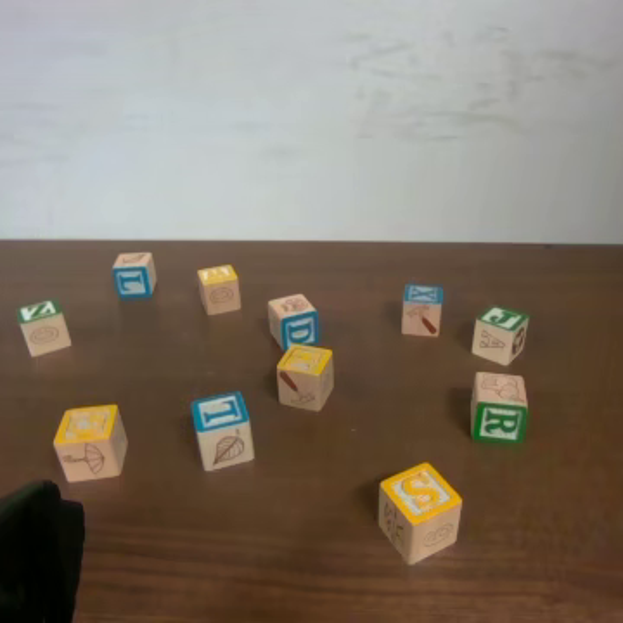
In the camera image, if the gripper moves a little to the left, is it moving toward or away from the W-sided cube at x=220, y=417? Toward.
Which side edge of the image is the green R-sided cube at x=497, y=414 not nearer to than the W-sided cube at x=220, y=417, left or right? Left.
Which way, right or left, would I slide the gripper in a photo edit to move it away from the green R-sided cube at x=497, y=414? Left.
